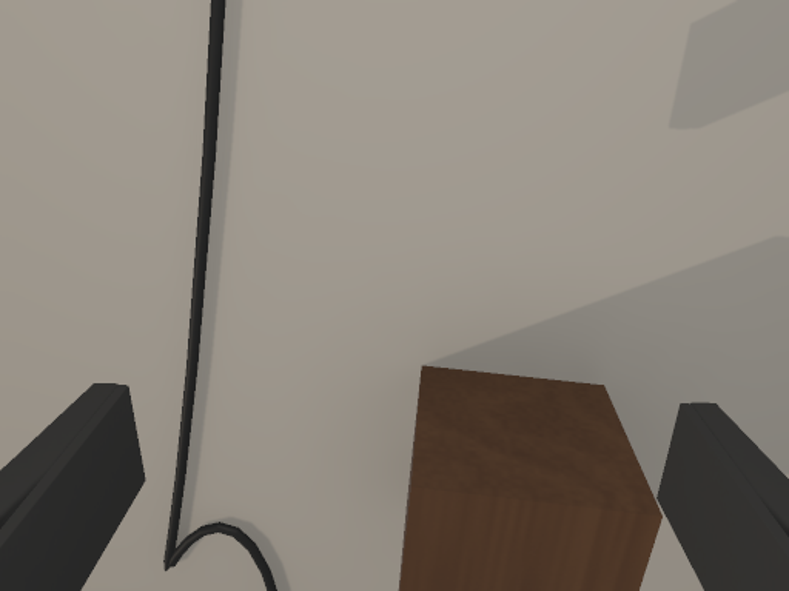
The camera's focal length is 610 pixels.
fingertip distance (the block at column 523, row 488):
4 cm.
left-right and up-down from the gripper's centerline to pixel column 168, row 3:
Left: 5 cm and up: 7 cm.
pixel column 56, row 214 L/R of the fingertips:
Left.
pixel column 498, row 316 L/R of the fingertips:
Right.
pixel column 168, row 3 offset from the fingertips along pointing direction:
7 cm.
